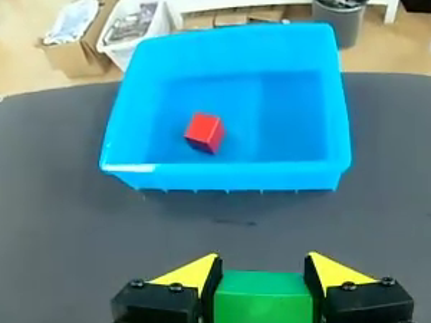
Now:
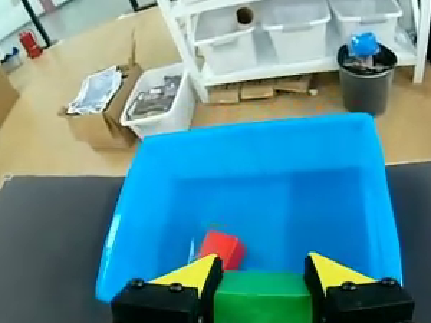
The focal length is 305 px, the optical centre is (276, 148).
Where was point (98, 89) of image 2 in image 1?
[75, 18]
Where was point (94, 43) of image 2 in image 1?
out of view
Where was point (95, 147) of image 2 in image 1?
[70, 75]
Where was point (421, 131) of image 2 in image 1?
[388, 66]
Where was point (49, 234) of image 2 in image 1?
[44, 141]
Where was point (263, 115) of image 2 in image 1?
hidden
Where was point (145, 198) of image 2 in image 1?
[139, 93]
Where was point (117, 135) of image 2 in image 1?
[93, 62]
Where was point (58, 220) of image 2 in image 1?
[52, 127]
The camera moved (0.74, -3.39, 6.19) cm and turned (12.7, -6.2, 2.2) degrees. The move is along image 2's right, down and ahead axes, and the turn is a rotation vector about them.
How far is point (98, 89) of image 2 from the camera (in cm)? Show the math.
Match in image 1: (75, 18)
Lens distortion: too large to triangulate
Estimated depth ≈ 141.8 cm
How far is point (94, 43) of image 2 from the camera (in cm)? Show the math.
Match in image 1: out of view, so can't triangulate
Estimated depth ≈ 246.2 cm
